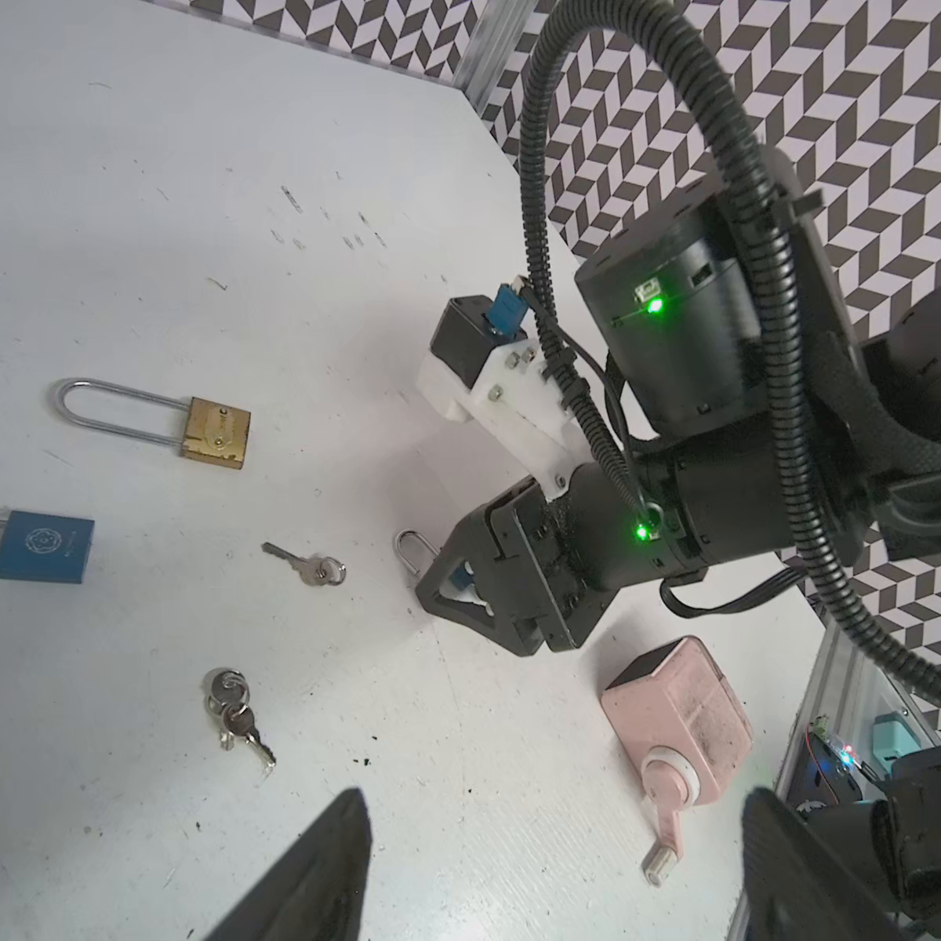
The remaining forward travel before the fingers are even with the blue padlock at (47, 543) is 11 centimeters.
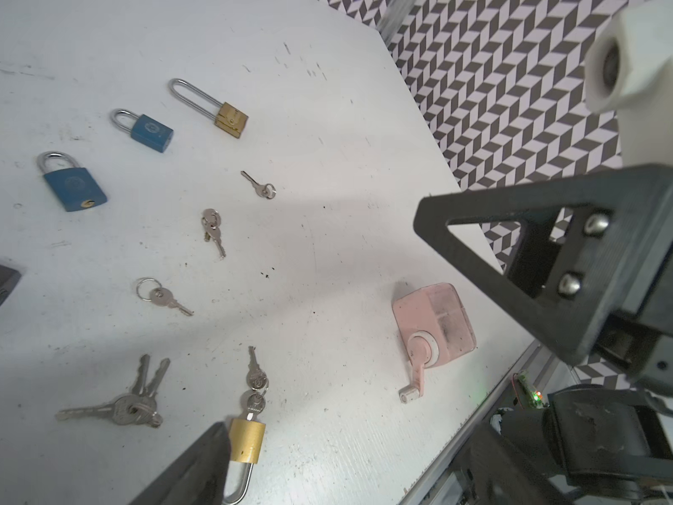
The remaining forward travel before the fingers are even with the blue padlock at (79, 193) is 14 centimeters.
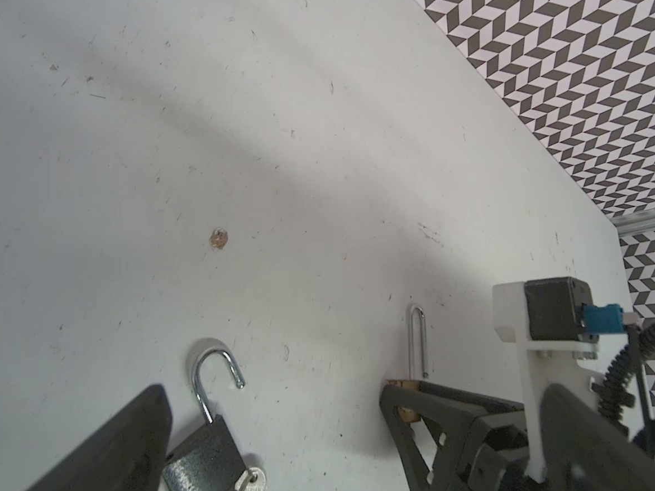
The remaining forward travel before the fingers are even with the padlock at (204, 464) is 4 centimeters.
